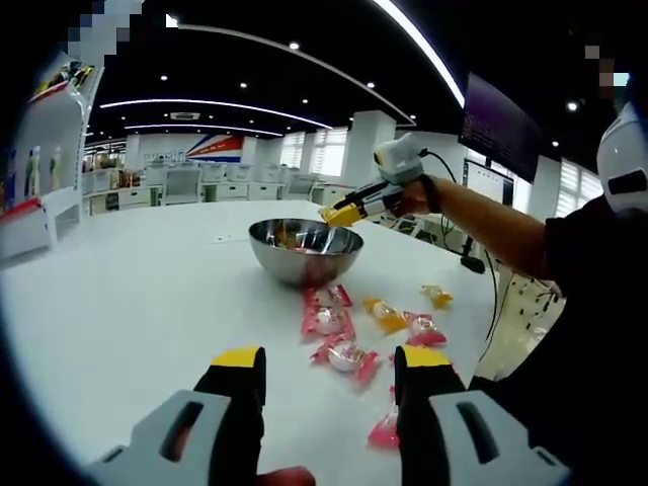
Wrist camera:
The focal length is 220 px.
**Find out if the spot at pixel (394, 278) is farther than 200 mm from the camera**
Yes.

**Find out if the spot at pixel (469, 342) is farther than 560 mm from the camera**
No.

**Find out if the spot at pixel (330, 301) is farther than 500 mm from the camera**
No.

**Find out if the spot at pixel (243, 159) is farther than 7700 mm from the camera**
No.

